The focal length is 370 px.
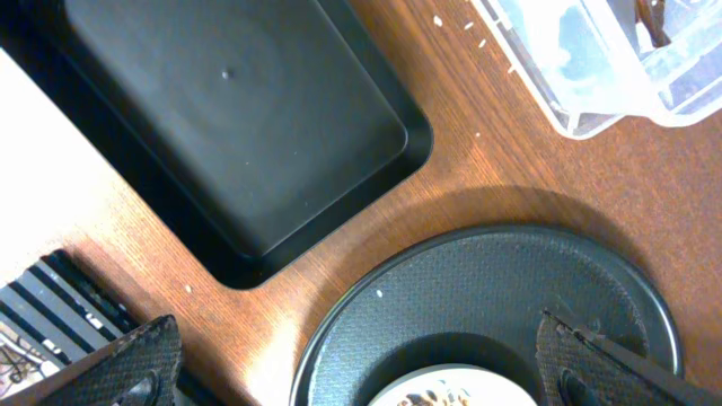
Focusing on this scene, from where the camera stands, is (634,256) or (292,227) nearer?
(292,227)

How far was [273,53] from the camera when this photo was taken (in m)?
0.274

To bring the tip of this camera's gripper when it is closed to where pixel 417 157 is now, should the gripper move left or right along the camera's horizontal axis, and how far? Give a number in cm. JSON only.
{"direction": "right", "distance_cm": 4.4}

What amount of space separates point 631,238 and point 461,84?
0.212m

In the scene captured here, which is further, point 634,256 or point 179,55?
point 634,256

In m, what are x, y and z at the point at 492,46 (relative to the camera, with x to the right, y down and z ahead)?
(0.101, -0.123, 0.285)

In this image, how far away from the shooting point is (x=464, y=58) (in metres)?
0.285

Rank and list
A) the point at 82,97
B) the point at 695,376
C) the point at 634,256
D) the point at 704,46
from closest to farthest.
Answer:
1. the point at 82,97
2. the point at 704,46
3. the point at 634,256
4. the point at 695,376

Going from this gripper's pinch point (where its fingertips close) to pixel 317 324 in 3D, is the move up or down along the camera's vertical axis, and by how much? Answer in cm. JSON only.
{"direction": "down", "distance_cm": 7.2}

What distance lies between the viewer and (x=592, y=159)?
0.311 meters

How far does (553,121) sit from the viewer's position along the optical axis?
0.296m

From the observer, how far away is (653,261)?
0.336 meters

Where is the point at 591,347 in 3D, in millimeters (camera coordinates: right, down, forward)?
(47, 29, 74)

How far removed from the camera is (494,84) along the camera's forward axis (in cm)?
29.1

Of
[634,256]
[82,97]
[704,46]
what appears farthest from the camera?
[634,256]

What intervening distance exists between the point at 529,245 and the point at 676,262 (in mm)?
150

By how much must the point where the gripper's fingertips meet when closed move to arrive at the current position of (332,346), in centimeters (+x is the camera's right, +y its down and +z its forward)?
(-2.6, 9.3, 23.1)

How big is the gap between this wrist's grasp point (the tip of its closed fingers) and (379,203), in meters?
0.213

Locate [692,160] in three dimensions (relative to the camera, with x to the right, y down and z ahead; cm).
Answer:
(29.0, -3.8, 31.8)

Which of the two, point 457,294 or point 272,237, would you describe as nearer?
point 272,237

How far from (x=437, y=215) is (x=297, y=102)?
0.147 metres

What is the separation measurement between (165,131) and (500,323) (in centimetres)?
32.7

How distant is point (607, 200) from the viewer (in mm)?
320

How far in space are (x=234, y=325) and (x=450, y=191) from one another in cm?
21.9

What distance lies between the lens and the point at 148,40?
0.265 metres

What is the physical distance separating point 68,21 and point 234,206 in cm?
17.4

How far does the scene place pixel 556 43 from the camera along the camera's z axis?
0.267 m
